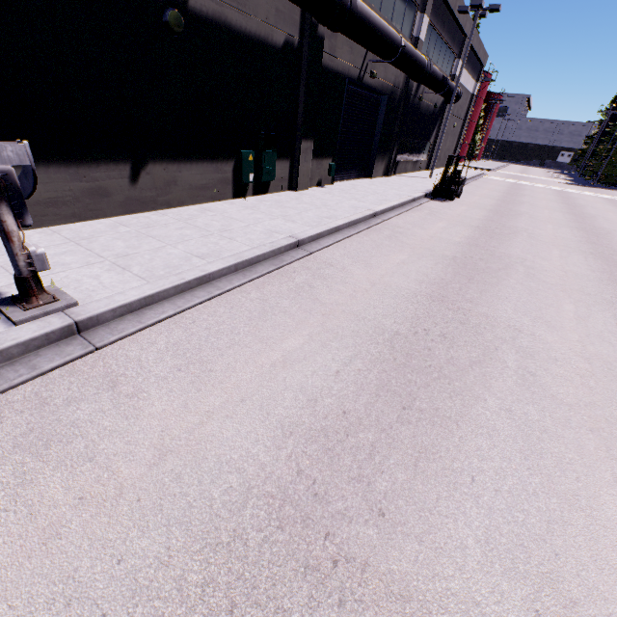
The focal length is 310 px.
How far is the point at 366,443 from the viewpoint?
10.4 ft

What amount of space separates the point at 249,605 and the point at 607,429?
14.4 ft

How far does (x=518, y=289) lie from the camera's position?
721 cm

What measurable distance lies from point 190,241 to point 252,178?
5.06 meters

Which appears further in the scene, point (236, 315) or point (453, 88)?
point (453, 88)

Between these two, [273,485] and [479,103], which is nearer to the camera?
[273,485]

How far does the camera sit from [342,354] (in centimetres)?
441

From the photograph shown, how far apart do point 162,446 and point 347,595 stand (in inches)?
76.5

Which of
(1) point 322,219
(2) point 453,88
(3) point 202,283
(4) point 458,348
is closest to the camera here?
(4) point 458,348

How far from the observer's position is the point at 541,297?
6.97m

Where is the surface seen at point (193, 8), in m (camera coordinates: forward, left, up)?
(7.42, 2.77, 7.22)

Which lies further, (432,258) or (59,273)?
(432,258)

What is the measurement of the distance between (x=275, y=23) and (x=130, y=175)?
6722 mm

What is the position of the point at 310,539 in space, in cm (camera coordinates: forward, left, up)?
(239, -2, -179)

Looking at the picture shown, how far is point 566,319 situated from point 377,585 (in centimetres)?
635

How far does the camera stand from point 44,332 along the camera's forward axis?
370 centimetres

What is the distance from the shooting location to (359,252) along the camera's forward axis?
8.23 meters

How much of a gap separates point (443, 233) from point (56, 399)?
11.2 metres

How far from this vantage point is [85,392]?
3340mm

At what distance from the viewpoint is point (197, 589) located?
207 centimetres

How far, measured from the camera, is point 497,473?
3.06 m

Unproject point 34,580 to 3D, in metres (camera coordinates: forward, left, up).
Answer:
(2.02, 1.79, -1.78)

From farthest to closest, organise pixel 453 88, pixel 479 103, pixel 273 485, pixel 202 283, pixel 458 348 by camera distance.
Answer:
pixel 479 103
pixel 453 88
pixel 202 283
pixel 458 348
pixel 273 485
